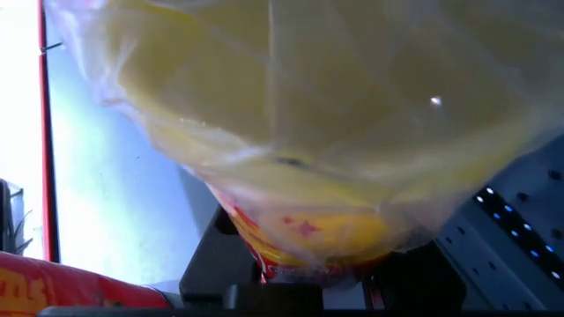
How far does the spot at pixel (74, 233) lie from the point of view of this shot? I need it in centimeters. Approximately 26 cm.
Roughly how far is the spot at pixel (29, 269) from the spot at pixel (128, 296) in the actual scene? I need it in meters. Close to 0.07 m.
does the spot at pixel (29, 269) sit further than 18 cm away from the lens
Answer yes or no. No.
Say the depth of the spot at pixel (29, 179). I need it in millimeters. The depth is 307 mm.
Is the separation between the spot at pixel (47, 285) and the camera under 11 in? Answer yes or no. Yes.
